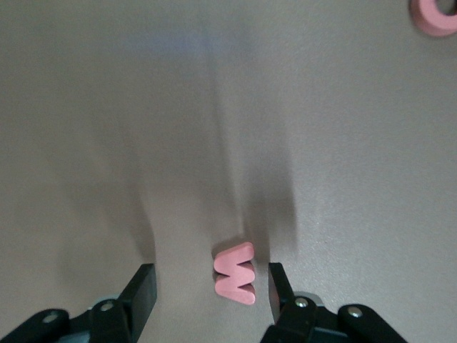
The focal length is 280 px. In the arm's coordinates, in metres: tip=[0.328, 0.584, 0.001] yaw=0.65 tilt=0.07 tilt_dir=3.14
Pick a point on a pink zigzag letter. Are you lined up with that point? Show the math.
Pink zigzag letter: at (233, 286)
Spot straight below the gripper: (213, 268)
Offset right in the picture ≈ 0.013 m
Offset up in the picture ≈ -0.007 m
Picture right, in the arm's axes = (cos(yaw), sin(yaw)) = (cos(0.65), sin(0.65)) = (0.796, 0.605)
Picture up, in the arm's axes = (-sin(yaw), cos(yaw)) = (-0.605, 0.796)
Move = offset right × picture right + offset up × picture up = 0.013 × (0.796, 0.605) + (-0.007) × (-0.605, 0.796) = (0.015, 0.002) m
Target = tip + move = (0.328, 0.584) + (0.015, 0.002) = (0.343, 0.586) m
Distance to move = √(0.015² + 0.002²) = 0.015 m
Lined up (within 0.02 m)? 0.015 < 0.02, so yes
